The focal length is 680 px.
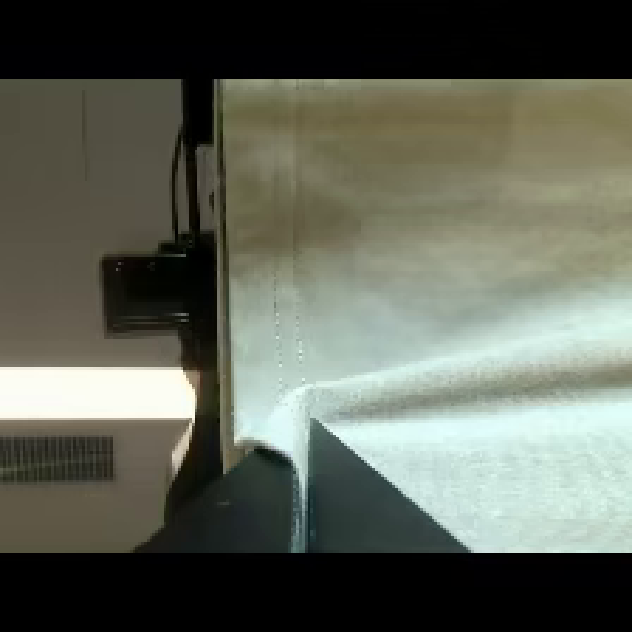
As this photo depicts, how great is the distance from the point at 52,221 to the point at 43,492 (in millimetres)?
90

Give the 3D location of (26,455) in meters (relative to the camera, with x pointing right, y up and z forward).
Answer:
(-0.087, -0.041, 0.219)

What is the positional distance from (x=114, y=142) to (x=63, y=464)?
0.342ft

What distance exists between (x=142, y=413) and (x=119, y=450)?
0.01 m

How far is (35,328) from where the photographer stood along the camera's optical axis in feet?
0.68

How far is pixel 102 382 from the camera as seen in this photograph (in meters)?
0.21

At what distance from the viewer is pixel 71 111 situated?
0.619 feet

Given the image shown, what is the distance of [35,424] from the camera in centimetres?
21.6

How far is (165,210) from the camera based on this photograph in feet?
0.65

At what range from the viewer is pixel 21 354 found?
0.21 metres

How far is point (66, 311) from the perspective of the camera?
0.674 feet

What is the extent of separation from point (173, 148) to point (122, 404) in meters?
0.08

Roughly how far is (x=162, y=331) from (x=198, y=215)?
0.04 metres

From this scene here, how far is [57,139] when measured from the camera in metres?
0.19

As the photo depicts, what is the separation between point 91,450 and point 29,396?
0.03 meters

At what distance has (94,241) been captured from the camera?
0.20 metres

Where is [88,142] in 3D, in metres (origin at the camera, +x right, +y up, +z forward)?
(-0.058, 0.053, 0.192)

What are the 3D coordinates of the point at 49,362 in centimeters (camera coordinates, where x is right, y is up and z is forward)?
(-7.6, -1.1, 21.0)
